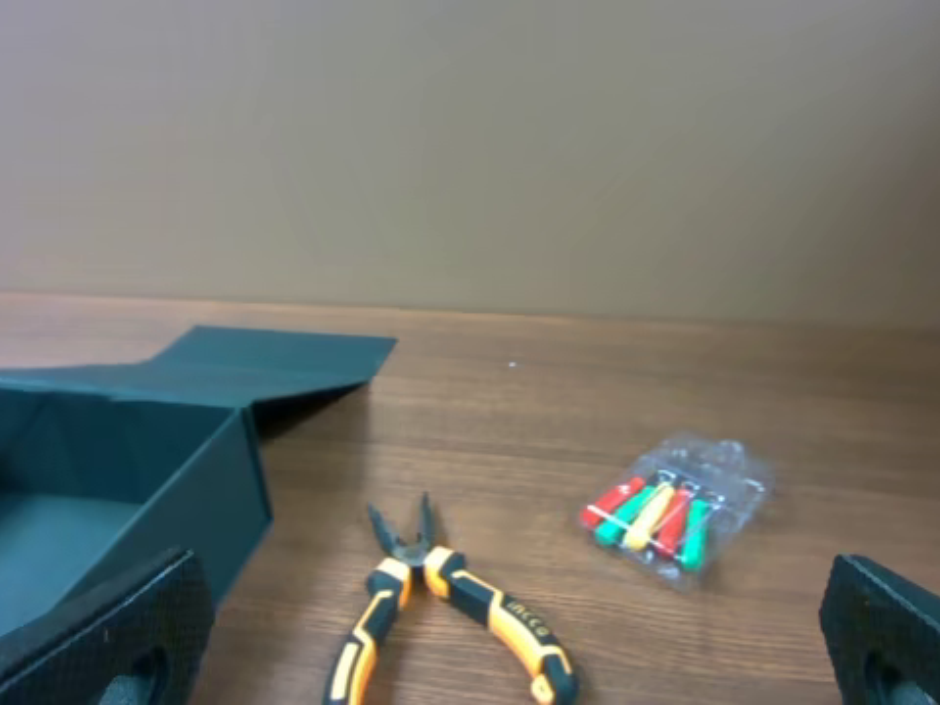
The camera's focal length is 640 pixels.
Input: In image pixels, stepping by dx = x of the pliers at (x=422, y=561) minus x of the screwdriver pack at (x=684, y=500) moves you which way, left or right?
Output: left
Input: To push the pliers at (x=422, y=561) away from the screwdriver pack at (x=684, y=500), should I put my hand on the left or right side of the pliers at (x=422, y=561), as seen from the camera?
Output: right
